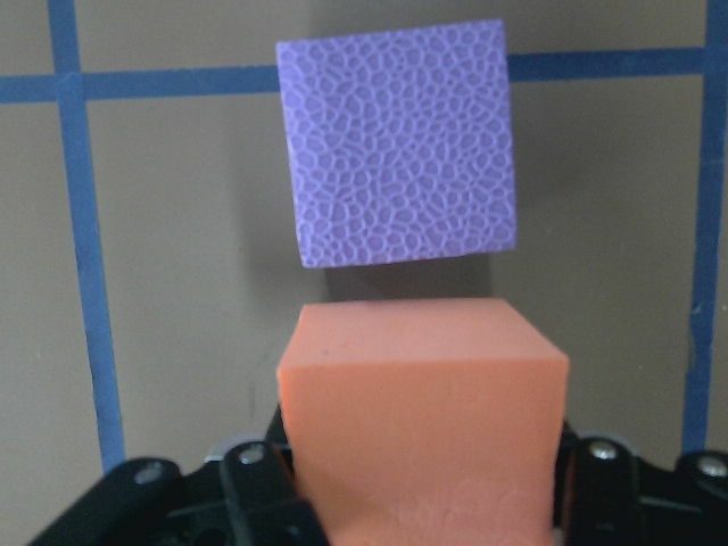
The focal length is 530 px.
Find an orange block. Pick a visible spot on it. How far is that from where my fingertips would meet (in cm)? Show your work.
Where the fingertips would meet: pixel (411, 400), depth ≈ 15.9 cm
Orange block: pixel (423, 404), depth ≈ 11.9 cm
Ahead = object depth - fingertip depth = 11.9 - 15.9 = -4.0 cm
Right of the fingertips ≈ 0.0 cm
Down from the fingertips ≈ -0.9 cm
Straight-line distance = √(ahead² + right² + down²) = √((-4.0)² + 0.0² + (-0.9)²) = 4.1 cm
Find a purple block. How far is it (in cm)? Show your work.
Location: (398, 116)
Opposite edges: (389, 32), (414, 258)
Size in pixels = √((414 - 389)² + (258 - 32)²) = 227 px
True size ≈ 5.8 cm
Depth = focal length · true size / size in pixels = 530 · 5.8 / 227 = 13.5 cm
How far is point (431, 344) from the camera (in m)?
0.13
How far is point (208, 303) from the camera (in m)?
0.21
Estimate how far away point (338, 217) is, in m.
0.14
